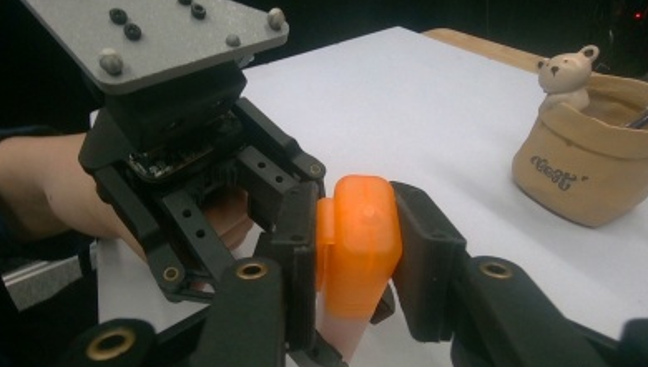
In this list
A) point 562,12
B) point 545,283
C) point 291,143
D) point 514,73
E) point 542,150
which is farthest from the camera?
point 562,12

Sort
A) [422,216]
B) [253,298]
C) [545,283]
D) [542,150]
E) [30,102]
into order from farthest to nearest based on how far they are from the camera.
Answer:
[30,102] > [542,150] > [545,283] > [422,216] > [253,298]

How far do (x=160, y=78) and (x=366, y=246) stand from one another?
0.239 ft

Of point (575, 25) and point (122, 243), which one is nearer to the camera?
point (122, 243)

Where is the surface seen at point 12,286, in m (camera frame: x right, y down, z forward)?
(-0.878, 0.290, 0.976)

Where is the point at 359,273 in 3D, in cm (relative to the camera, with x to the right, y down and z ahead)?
(0.8, 2.2, 8.7)

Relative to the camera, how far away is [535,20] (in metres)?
1.40

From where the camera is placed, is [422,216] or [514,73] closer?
[422,216]

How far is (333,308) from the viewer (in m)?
0.10

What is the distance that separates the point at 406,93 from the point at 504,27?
3.999ft

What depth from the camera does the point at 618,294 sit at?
21.1 cm

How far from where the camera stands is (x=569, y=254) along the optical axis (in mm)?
236

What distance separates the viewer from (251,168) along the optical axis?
0.504 feet

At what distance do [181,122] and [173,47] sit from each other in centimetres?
3.3

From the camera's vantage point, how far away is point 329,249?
0.287 ft

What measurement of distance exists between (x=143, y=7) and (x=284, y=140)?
7.4 centimetres

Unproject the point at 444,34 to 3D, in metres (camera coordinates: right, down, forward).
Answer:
(0.208, -0.259, 0.635)

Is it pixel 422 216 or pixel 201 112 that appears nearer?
pixel 422 216

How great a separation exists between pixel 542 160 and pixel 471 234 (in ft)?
0.23

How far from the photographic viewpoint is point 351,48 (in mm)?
567

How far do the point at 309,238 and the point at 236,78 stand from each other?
0.250 feet

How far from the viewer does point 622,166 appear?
219 millimetres

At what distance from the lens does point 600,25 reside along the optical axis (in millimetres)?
1514
